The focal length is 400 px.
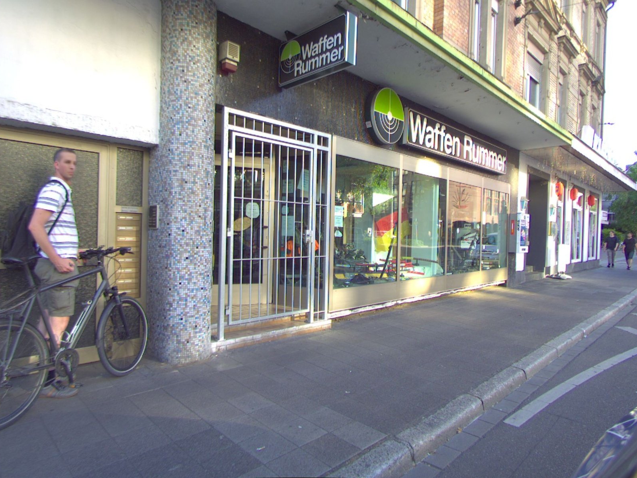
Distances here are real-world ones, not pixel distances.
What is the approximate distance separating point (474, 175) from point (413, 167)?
260 cm

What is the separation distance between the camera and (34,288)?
290 centimetres

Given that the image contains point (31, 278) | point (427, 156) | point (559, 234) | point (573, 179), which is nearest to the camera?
point (31, 278)

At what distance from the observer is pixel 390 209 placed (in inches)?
324

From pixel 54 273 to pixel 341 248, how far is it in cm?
534

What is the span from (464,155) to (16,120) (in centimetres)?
745

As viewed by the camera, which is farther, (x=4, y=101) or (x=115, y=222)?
(x=115, y=222)

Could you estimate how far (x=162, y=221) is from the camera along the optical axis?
13.5ft

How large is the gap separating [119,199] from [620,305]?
9.60 meters

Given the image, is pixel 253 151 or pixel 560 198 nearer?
pixel 253 151

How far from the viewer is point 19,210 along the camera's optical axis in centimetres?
319

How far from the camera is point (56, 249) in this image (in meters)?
3.06

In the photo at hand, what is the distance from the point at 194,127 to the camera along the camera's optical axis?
13.0 ft

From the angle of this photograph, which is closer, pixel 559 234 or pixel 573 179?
pixel 559 234

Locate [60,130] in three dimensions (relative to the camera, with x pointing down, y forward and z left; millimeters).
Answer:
(-981, 3601, 2426)

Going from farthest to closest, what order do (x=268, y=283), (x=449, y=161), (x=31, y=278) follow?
(x=449, y=161) > (x=268, y=283) > (x=31, y=278)

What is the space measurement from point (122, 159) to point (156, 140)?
0.41 m

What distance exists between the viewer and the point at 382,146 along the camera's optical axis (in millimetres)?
6528

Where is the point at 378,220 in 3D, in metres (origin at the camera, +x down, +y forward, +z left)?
(-0.34, 7.85, -1.18)

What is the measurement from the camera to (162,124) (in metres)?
4.12

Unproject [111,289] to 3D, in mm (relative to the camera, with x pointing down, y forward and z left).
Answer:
(452, 3581, 1911)

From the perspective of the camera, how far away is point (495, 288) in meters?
10.1

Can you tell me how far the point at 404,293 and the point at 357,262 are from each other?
985 mm
